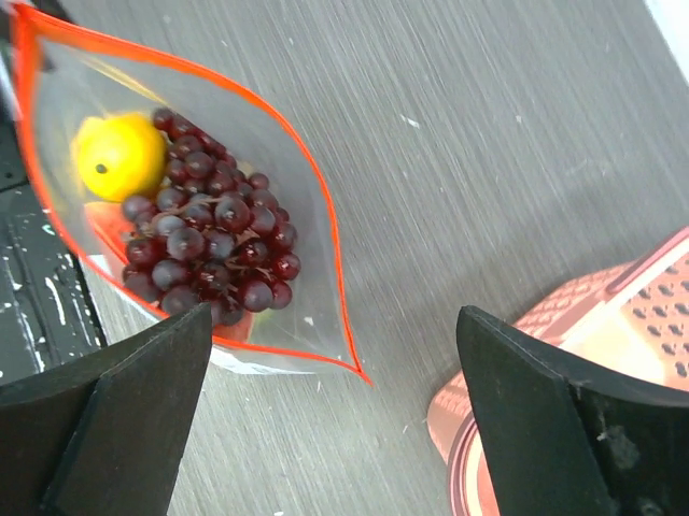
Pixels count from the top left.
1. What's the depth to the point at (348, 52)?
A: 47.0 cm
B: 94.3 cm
A
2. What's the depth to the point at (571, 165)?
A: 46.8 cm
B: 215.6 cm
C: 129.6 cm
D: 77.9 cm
A
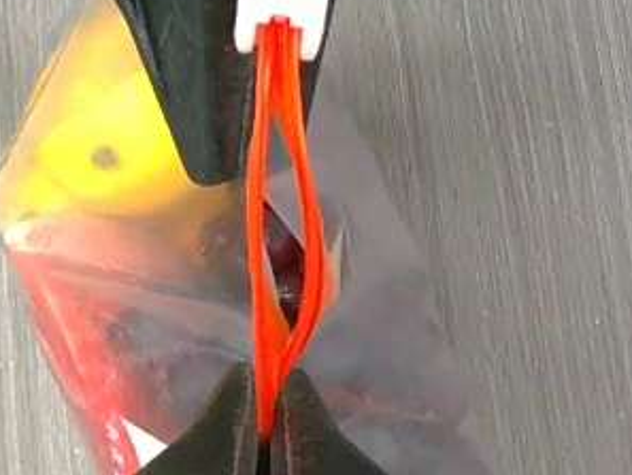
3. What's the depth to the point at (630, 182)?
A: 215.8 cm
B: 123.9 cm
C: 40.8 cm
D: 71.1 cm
C
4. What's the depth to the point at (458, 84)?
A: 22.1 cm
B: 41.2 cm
B
